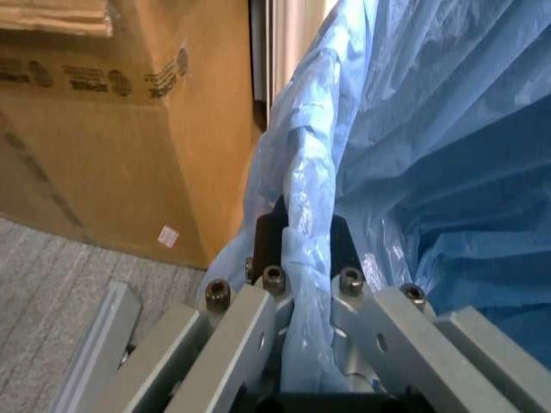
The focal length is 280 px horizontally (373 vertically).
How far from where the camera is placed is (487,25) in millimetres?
159

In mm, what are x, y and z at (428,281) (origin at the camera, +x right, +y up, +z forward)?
(144, -51, 256)

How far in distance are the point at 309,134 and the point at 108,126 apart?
0.356 m

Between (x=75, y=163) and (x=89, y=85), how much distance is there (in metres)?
0.134

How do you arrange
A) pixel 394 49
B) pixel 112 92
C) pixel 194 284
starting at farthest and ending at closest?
1. pixel 194 284
2. pixel 112 92
3. pixel 394 49

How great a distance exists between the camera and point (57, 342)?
0.481 metres

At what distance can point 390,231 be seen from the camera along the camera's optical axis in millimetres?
255

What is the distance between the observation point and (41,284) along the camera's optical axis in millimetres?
537

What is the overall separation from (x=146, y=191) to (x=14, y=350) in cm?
31.5

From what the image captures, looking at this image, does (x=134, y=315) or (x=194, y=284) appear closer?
(x=134, y=315)

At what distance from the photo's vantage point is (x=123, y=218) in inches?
19.36

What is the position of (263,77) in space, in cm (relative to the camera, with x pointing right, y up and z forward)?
(-2.3, 23.3, 66.3)

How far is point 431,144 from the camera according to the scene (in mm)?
205

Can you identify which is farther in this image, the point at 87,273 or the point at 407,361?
the point at 87,273

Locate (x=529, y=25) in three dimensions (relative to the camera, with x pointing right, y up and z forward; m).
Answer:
(0.142, 0.076, 0.154)

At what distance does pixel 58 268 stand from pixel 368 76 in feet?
2.106

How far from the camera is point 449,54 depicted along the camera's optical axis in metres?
0.173

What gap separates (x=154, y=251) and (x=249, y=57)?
359mm

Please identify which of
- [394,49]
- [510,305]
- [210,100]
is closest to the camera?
[394,49]

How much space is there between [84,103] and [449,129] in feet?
1.314

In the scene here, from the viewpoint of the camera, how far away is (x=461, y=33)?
0.165 metres

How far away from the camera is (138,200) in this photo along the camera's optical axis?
0.452 meters

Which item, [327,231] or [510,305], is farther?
[510,305]
